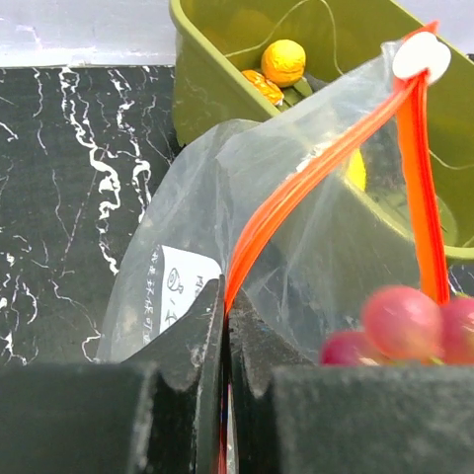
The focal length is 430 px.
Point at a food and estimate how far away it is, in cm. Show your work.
Position in the image: (283, 56)
Edge pixels: (262, 63), (305, 63)
Span in pixels = 305 − 262 = 43 px
Actual span ≈ 5.7 cm
Depth = focal length × actual span / span in pixels = 430 × 5.7 / 43 = 57.0 cm
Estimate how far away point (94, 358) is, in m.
0.367
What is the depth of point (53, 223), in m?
0.426
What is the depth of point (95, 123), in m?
0.510
